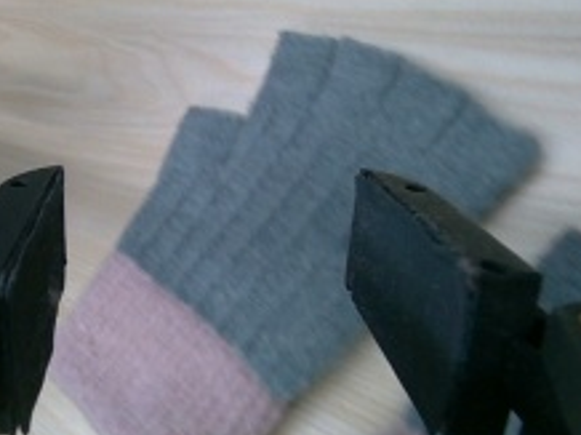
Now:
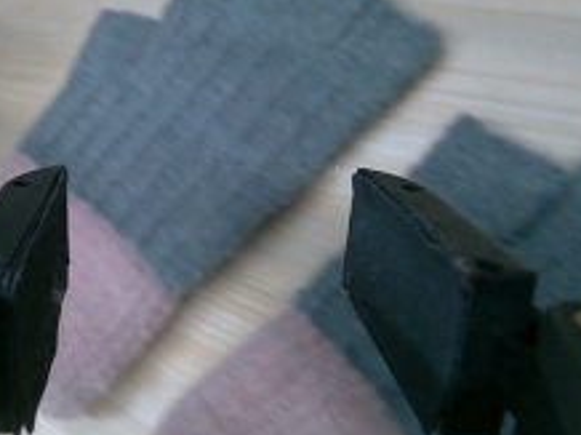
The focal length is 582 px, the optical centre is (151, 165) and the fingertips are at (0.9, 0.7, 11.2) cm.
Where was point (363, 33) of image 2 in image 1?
[457, 139]
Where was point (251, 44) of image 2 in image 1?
[342, 147]
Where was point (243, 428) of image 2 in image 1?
out of view
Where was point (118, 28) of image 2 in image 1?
[206, 125]
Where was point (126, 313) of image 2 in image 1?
[236, 419]
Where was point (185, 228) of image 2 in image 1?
[288, 335]
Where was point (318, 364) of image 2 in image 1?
out of view
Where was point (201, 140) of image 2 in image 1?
[298, 245]
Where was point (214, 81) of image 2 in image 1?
[307, 185]
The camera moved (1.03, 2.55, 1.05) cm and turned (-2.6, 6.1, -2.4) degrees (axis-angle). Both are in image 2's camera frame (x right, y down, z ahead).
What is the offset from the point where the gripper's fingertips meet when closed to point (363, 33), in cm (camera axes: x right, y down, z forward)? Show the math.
In image 1: (457, 139)
Lens distortion: small
Corrected for the turn = (457, 139) rotated by (2.6, -6.1, 2.4) degrees = (384, 125)
Disparity in y = 125 - 33 = 92 px
Pixels from centre = 125 - 165 = -40 px
Depth = (focal length * move down - pixels from centre * move ahead) / disparity = (582 * 2.55 - (-40) * 1.05) / 92 = (1484.1 - (-42)) / 92 = 1526.1 / 92 = 16.6 cm
Right of the camera = (x - centre x) * depth / focal length = (363 - 151) * 16.6 / 582 = 6.0 cm
Down from the camera = (y - centre y) * depth / focal length = (33 - 165) * 16.6 / 582 = -3.8 cm
From the fingertips = (right, down, depth) - fingertips = (6.0, -3.8, 16.6) - (0.9, 0.7, 11.2) = (5.1, -4.5, 5.4) cm
Between the fingers? no
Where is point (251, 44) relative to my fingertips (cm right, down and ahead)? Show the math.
In image 1: (342, 147)
Lens distortion: small
Corrected for the turn = (342, 147) rotated by (2.6, -6.1, 2.4) degrees = (277, 128)
Disparity in y = 128 - 44 = 84 px
Pixels from centre = 128 - 165 = -37 px
Depth = (focal length * move down - pixels from centre * move ahead) / disparity = (582 * 2.55 - (-37) * 1.05) / 84 = (1484.1 - (-38.85)) / 84 = 1522.95 / 84 = 18.1 cm
Right of the camera = (x - centre x) * depth / focal length = (251 - 151) * 18.1 / 582 = 3.1 cm
Down from the camera = (y - centre y) * depth / focal length = (44 - 165) * 18.1 / 582 = -3.8 cm
From the fingertips = (right, down, depth) - fingertips = (3.1, -3.8, 18.1) - (0.9, 0.7, 11.2) = (2.2, -4.5, 6.9) cm
Between the fingers? no
